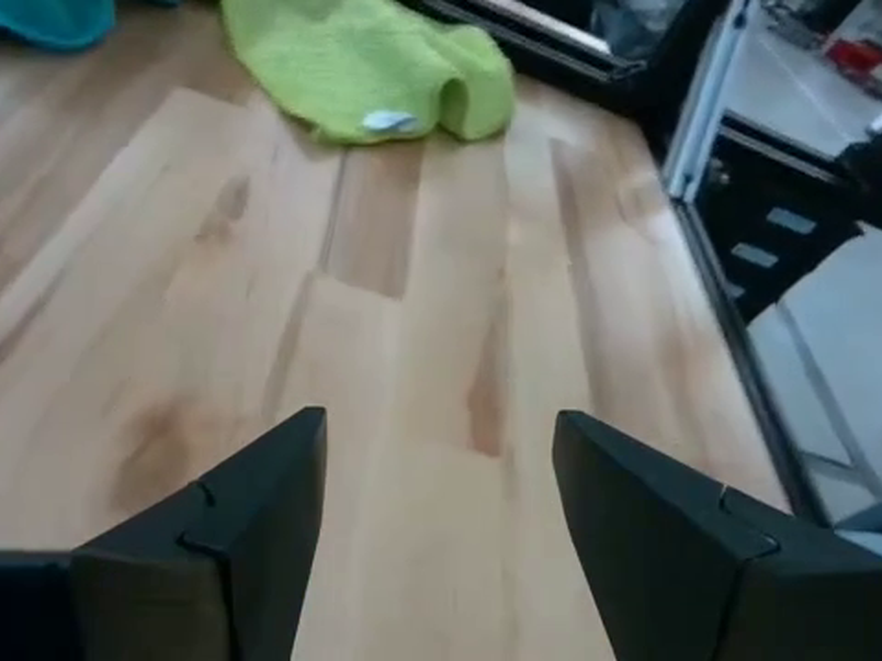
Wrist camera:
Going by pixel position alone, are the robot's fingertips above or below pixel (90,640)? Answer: Above
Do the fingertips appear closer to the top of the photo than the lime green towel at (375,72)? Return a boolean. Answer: False
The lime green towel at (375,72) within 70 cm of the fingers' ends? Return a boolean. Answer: True
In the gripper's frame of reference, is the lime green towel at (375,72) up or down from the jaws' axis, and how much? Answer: Up 8.2 cm
